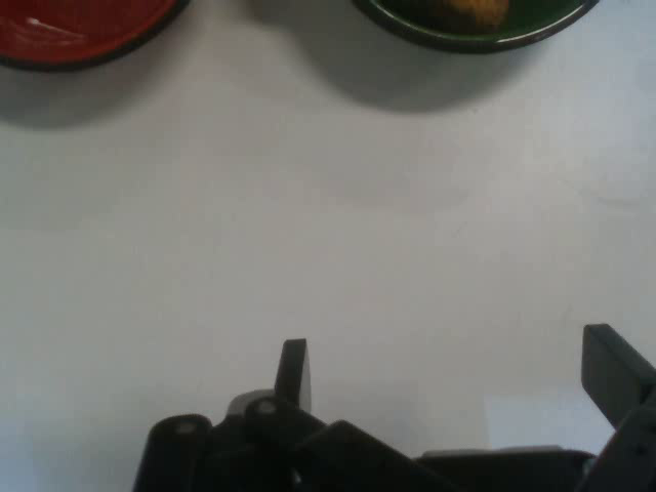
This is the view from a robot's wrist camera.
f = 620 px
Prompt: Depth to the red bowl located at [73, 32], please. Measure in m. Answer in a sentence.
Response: The red bowl located at [73, 32] sits 0.336 m from the camera.

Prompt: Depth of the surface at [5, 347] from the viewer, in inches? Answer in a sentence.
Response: The estimated depth of the surface at [5, 347] from the camera is 13.3 in.

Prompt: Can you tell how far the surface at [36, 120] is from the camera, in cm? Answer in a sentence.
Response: The surface at [36, 120] lies at roughly 34.0 cm from the camera.

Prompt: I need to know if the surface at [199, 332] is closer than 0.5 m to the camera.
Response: yes

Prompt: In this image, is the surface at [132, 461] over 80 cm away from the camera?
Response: no

